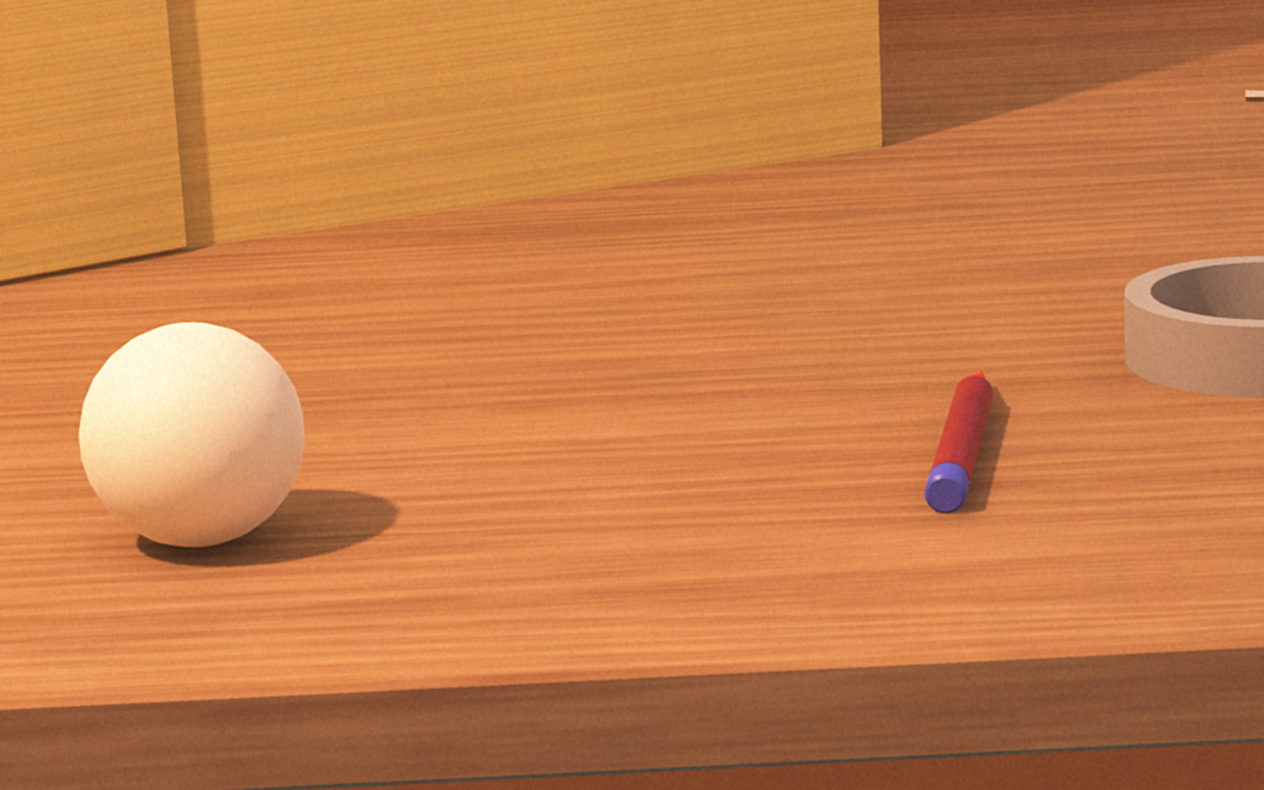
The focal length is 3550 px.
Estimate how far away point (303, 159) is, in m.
1.439
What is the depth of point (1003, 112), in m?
1.609
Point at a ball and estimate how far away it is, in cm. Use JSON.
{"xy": [192, 434], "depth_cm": 102.5}
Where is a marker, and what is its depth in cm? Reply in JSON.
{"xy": [959, 444], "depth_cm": 108.5}
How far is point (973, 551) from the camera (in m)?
1.026
